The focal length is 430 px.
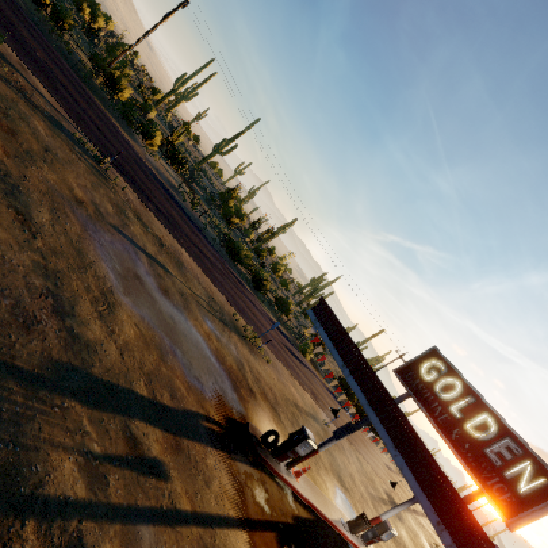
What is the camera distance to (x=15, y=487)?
5.29 m

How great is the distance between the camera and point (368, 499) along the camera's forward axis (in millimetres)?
26714

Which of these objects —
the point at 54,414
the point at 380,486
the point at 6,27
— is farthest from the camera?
the point at 380,486

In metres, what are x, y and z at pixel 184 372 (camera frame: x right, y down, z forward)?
(-2.82, 3.09, 13.00)

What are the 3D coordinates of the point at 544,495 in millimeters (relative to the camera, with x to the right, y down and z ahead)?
(6035, 5047, 10101)

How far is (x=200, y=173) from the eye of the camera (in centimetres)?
5867

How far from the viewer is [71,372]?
7.86 m

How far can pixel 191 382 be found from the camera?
1303cm

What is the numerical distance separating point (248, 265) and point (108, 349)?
2707 centimetres

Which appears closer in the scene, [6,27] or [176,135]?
[6,27]

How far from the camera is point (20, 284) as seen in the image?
8.17 meters

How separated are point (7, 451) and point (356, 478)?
25.4 meters

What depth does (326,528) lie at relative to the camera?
54.0ft

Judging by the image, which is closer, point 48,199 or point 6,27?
point 48,199

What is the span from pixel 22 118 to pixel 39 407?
1091 cm

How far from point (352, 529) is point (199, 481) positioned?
11816 mm

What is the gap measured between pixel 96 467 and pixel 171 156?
35729mm

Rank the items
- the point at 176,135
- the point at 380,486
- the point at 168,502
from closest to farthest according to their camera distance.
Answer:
the point at 168,502 → the point at 380,486 → the point at 176,135

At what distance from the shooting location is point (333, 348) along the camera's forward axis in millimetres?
13746

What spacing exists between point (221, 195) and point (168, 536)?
52282mm

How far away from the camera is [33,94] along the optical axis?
52.2ft

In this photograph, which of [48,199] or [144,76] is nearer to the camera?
[48,199]

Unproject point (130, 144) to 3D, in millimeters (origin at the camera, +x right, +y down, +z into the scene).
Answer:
(-9184, -8114, 27176)
